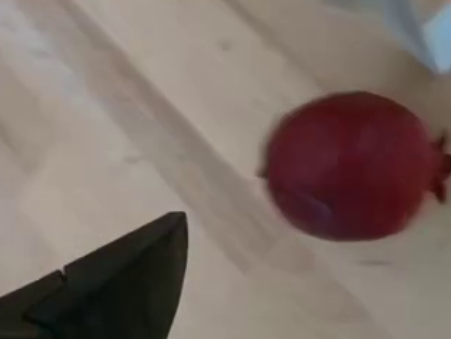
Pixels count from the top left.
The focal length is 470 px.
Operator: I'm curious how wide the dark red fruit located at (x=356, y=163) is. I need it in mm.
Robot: 44 millimeters
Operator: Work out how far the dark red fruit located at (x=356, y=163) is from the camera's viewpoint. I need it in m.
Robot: 0.12 meters
